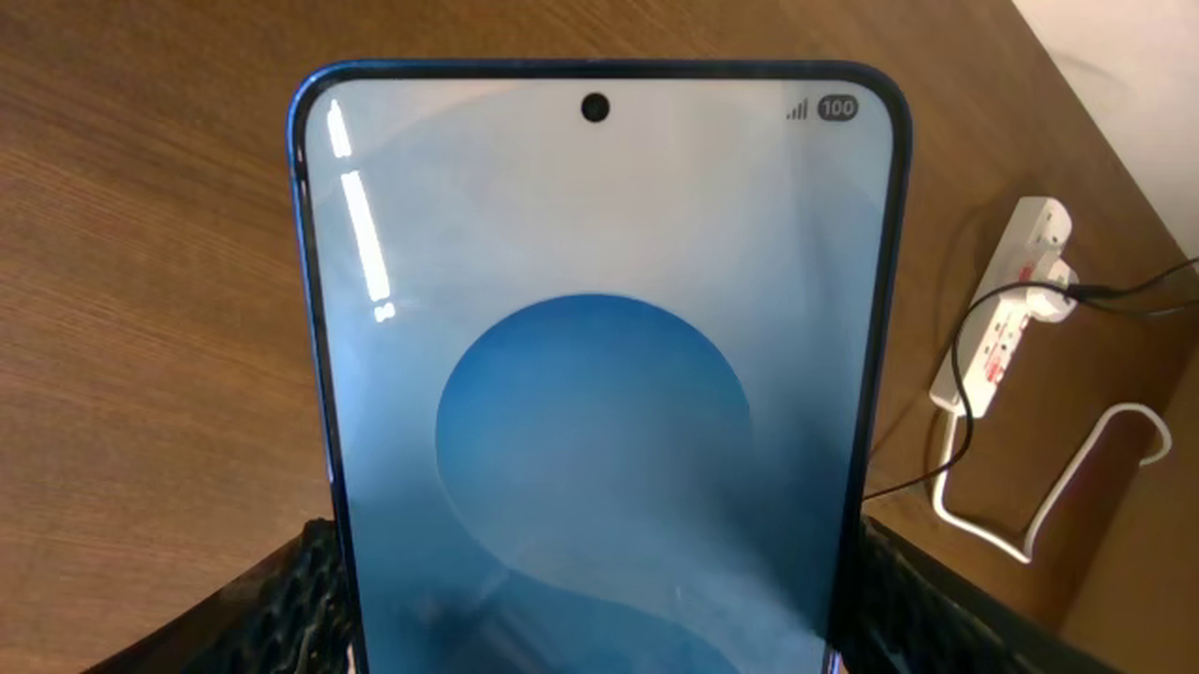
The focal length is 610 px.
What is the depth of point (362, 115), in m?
0.07
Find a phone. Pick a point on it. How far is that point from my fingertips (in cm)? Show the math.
Where the fingertips would meet: at (594, 553), depth ~ 9.5 cm
Phone: at (602, 231), depth ~ 7.5 cm
Ahead = object depth - fingertip depth = 7.5 - 9.5 = -2.0 cm
Right of the fingertips ~ 0.1 cm
Down from the fingertips ~ -4.7 cm
Total distance = sqrt(ahead**2 + right**2 + down**2) = sqrt((-2.0)**2 + 0.1**2 + (-4.7)**2) = 5.1 cm
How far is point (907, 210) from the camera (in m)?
0.49
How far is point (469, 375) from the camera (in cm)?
8.0
